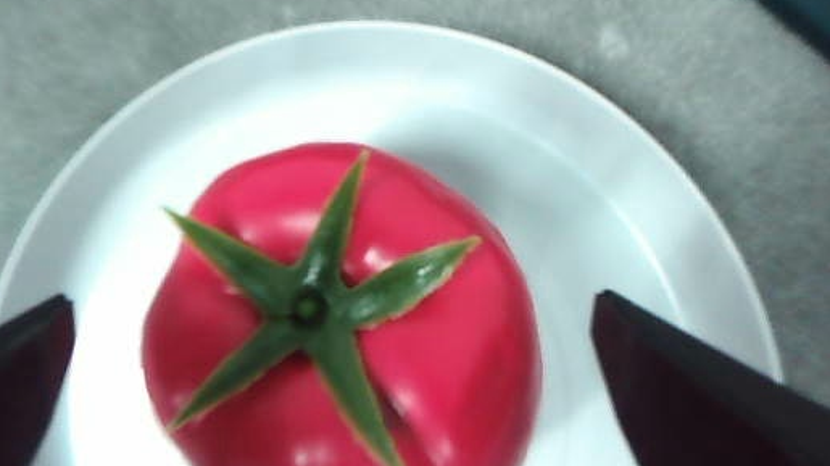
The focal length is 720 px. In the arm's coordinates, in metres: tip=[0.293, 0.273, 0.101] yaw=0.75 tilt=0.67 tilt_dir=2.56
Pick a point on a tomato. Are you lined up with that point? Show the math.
Tomato: at (345, 337)
Where the gripper would land, going straight down: (339, 315)
Gap right in the image ≈ 0.001 m
Gap up in the image ≈ -0.004 m
Image right, in the arm's axes = (cos(yaw), sin(yaw)) = (cos(0.75), sin(0.75)) = (0.732, 0.682)
Image up, in the arm's axes = (-sin(yaw), cos(yaw)) = (-0.682, 0.732)
Move = gap right × image right + gap up × image up = 0.001 × (0.732, 0.682) + (-0.004) × (-0.682, 0.732) = (0.003, -0.002) m
Goal = tip + move = (0.293, 0.273) + (0.003, -0.002) = (0.296, 0.271) m
Distance to move = √(0.003² + (-0.002)²) = 0.004 m
Lined up (within 0.02 m)? 0.004 < 0.02, so yes
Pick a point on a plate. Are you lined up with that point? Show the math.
Plate: at (613, 176)
Where the gripper would land, going straight down: (339, 315)
Gap right in the image ≈ 0.058 m
Gap up in the image ≈ 0.036 m
Image right, in the arm's axes = (cos(yaw), sin(yaw)) = (cos(0.75), sin(0.75)) = (0.732, 0.682)
Image up, in the arm's axes = (-sin(yaw), cos(yaw)) = (-0.682, 0.732)
Move = gap right × image right + gap up × image up = 0.058 × (0.732, 0.682) + 0.036 × (-0.682, 0.732) = (0.018, 0.066) m
Goal = tip + move = (0.293, 0.273) + (0.018, 0.066) = (0.311, 0.339) m
Distance to move = √(0.018² + 0.066²) = 0.068 m
Lined up (within 0.02 m)? 0.068 ≥ 0.02, so no
